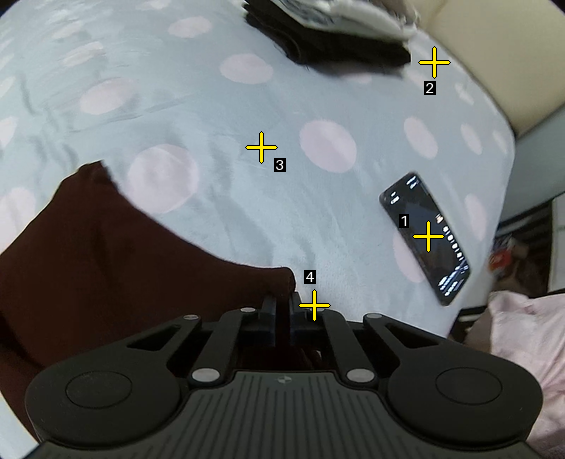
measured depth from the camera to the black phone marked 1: 10.7 in
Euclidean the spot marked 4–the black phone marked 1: 6.2 in
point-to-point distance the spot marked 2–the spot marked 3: 22.1 in
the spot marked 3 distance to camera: 9.9 in
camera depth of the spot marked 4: 8.7 in
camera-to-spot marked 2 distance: 18.4 in
